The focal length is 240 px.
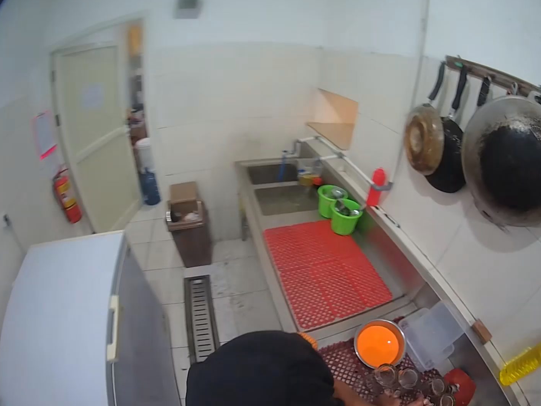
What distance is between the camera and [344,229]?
47.15 inches

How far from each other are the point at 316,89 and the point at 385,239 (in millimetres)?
1382

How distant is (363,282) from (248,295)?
3.928 feet

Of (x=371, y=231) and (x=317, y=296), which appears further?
(x=371, y=231)

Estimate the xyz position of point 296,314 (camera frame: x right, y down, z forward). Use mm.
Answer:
(95, 437, 851)

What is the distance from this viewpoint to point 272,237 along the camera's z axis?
122.2cm

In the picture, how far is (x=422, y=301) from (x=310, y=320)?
19.04 inches

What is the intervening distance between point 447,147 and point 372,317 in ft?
2.305

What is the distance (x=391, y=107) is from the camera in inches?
61.87

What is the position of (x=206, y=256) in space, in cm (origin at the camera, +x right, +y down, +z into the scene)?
(-64.2, 51.6, 221.8)

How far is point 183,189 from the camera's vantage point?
71.23 inches

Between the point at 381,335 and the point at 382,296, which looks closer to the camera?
the point at 381,335

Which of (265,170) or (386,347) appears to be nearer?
(386,347)

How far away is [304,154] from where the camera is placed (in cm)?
204.9

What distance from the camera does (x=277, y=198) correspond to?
61.86 inches

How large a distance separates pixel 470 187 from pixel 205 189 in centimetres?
191.6

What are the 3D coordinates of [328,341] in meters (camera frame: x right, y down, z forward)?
(0.198, 0.499, 0.724)

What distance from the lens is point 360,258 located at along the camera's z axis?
43.13 inches

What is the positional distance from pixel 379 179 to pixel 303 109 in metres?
1.054

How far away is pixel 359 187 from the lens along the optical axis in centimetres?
136.7

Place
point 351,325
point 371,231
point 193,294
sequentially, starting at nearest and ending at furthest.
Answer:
point 351,325 < point 371,231 < point 193,294

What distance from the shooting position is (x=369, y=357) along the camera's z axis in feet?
2.063

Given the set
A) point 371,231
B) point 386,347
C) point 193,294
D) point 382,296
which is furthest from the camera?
point 193,294
